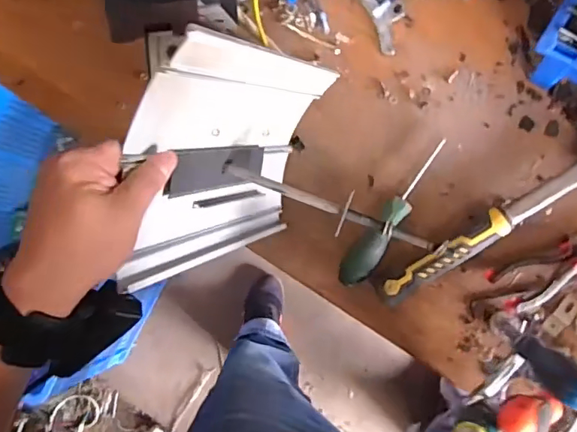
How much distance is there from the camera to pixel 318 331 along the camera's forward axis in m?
1.207

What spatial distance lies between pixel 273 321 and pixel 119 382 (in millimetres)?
446

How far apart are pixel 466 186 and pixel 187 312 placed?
862 millimetres

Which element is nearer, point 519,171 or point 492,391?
point 492,391

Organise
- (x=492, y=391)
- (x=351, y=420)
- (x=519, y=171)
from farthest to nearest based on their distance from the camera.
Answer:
(x=351, y=420) → (x=519, y=171) → (x=492, y=391)

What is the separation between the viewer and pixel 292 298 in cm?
120.4

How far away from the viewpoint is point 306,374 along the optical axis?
119.4cm

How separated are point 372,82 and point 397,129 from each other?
0.061 metres

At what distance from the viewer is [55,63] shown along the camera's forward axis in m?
0.657

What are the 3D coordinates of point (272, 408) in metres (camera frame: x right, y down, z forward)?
(-0.020, 0.238, 0.620)

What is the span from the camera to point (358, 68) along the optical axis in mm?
574

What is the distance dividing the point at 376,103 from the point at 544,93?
0.582 ft

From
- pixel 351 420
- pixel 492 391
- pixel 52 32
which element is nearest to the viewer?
pixel 492 391

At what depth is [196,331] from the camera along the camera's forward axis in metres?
1.240

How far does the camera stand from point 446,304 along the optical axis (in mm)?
549

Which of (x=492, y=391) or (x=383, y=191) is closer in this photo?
(x=492, y=391)

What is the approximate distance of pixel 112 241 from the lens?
0.307 metres

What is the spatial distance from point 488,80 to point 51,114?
542 millimetres

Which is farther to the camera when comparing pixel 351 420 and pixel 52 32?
pixel 351 420

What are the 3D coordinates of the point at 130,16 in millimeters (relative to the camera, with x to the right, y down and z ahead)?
(-137, -174, 436)

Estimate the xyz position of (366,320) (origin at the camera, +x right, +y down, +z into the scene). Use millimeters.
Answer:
(89, 119, 573)

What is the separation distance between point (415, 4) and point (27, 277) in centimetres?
48.7

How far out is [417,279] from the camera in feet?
1.760
